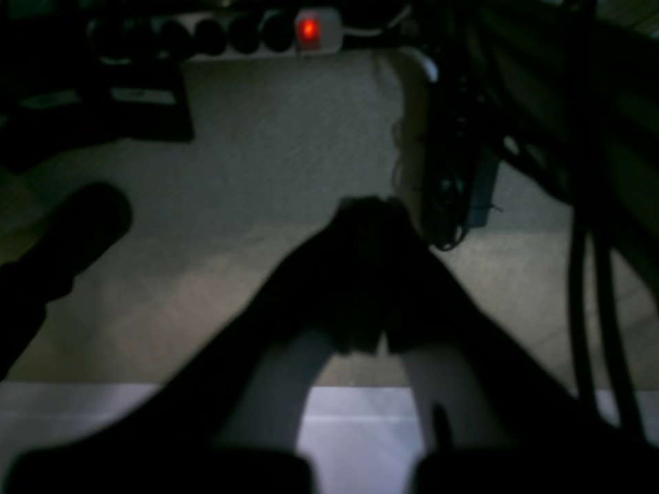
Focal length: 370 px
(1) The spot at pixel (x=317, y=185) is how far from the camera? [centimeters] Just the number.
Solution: 66.1
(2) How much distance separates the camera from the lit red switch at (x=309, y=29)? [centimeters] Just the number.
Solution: 43.2
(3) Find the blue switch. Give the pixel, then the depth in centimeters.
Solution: No blue switch visible.
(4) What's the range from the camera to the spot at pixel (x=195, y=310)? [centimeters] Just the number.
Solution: 87.8
